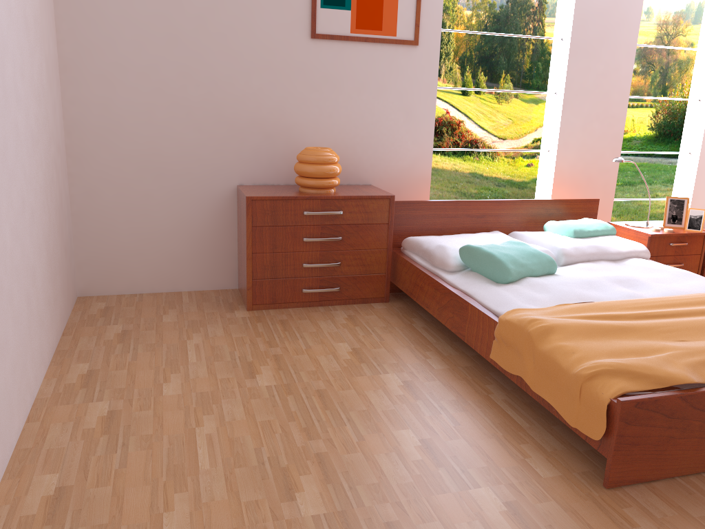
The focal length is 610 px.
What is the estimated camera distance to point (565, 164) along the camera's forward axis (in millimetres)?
4089

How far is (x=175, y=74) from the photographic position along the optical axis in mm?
3255

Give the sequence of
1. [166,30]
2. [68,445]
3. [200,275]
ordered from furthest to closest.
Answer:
[200,275] > [166,30] > [68,445]

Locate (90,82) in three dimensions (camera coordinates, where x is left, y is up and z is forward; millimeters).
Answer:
(1351, 939, 3149)

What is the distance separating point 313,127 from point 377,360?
151 cm

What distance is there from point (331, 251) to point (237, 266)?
64 centimetres

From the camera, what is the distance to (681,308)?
2498 millimetres

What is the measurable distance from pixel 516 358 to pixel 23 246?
1.85 meters

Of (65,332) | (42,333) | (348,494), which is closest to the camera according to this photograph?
(348,494)

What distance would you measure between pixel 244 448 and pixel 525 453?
36.7 inches

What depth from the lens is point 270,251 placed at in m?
3.24

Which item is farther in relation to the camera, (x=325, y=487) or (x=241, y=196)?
(x=241, y=196)

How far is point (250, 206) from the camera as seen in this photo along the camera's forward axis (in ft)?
10.3

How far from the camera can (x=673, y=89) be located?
6.01 m

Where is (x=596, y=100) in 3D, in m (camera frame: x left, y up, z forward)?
(-1.61, 1.08, 4.03)

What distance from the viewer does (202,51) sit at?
326 centimetres

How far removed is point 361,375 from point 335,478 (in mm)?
732

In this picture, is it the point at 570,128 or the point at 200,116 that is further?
the point at 570,128

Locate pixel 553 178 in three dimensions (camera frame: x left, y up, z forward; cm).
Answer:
(-135, 57, 409)

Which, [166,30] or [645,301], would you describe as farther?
[166,30]

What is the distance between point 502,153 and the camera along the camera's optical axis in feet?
20.2

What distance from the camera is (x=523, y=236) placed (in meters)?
3.61

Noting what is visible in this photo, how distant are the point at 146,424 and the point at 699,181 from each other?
13.6ft
